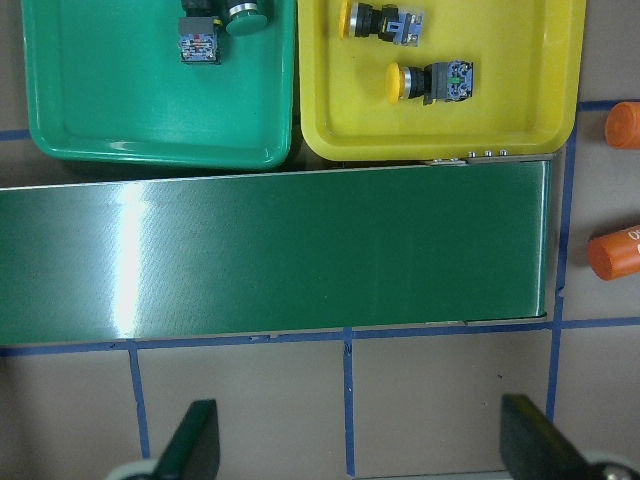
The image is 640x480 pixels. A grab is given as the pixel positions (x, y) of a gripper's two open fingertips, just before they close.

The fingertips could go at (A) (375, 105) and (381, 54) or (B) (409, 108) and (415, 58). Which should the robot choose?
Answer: B

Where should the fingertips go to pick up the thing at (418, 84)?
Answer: [[424, 115], [427, 54]]

